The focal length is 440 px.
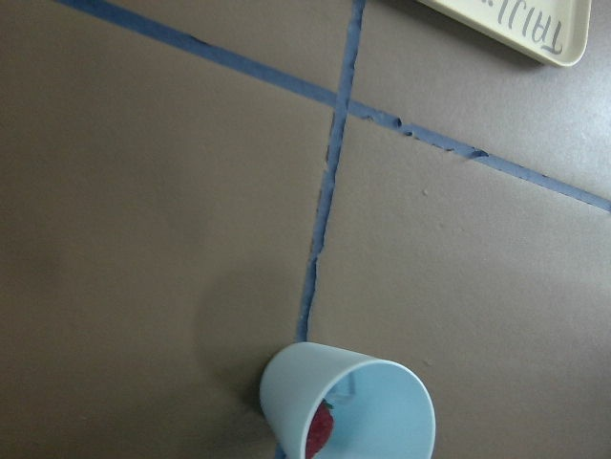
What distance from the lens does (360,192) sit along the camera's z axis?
11.56 inches

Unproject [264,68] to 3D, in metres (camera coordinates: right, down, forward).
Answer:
(-0.024, -0.097, 0.264)

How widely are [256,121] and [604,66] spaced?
34.2cm

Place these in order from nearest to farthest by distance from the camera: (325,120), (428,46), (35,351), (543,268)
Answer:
(35,351) → (325,120) → (428,46) → (543,268)

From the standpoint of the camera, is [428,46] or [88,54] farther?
[428,46]

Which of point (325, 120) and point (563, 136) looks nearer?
point (325, 120)

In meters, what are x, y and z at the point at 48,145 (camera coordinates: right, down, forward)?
(-0.126, -0.042, 0.217)

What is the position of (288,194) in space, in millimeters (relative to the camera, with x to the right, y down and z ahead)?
(-11, -23, 272)

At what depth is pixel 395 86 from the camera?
30.4 centimetres

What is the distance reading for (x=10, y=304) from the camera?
0.694 feet

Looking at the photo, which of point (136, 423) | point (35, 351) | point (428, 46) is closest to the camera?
point (35, 351)

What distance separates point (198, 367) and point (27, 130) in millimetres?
150

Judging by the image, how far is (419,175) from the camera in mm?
314

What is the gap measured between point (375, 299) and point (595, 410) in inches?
10.55

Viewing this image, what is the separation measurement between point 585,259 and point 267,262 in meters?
0.300

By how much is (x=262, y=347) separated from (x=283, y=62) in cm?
17.2

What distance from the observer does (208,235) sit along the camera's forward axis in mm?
252

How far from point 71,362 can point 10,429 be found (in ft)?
0.129

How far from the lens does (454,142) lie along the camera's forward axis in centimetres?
32.7

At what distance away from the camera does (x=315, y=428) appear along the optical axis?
0.250m

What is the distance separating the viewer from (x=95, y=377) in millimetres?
228

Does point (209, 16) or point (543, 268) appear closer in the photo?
point (209, 16)

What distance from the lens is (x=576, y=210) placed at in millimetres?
387
